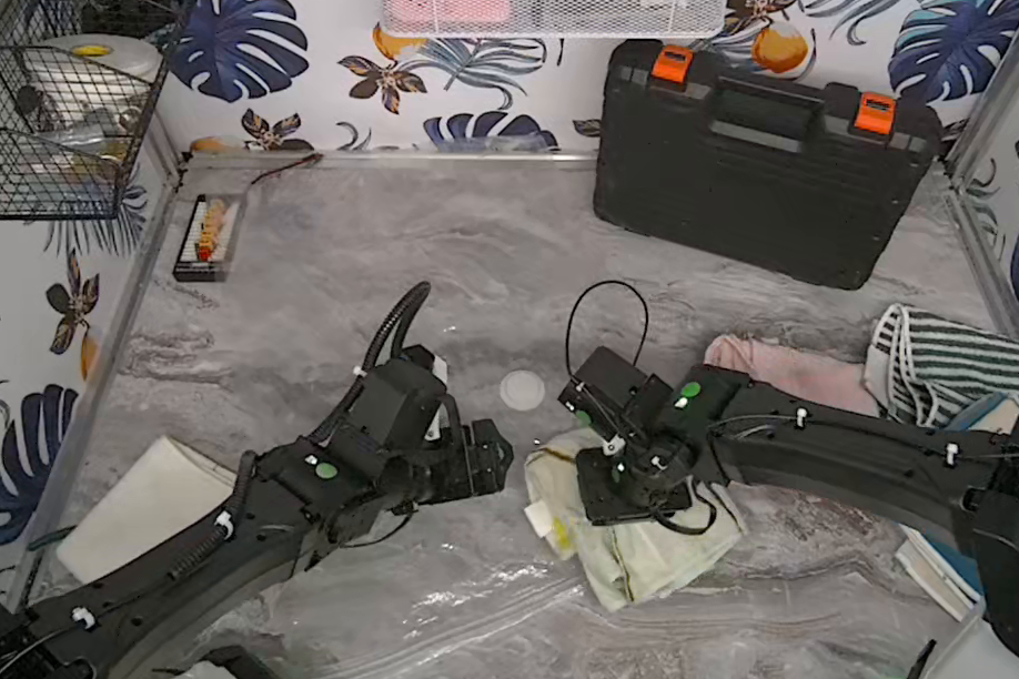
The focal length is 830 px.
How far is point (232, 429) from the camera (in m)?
0.967
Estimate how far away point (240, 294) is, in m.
1.079
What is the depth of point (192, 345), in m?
1.034
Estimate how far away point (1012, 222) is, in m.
1.148
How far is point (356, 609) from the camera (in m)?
0.843
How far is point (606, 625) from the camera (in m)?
0.832
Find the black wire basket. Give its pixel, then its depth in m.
(39, 97), 0.859 m
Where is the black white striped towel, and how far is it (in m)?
(917, 362), 0.983 m
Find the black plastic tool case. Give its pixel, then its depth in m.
(684, 151), 0.938 m
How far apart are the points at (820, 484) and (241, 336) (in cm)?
74.1
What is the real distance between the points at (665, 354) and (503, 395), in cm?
21.2
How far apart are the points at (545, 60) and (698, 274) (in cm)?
35.9
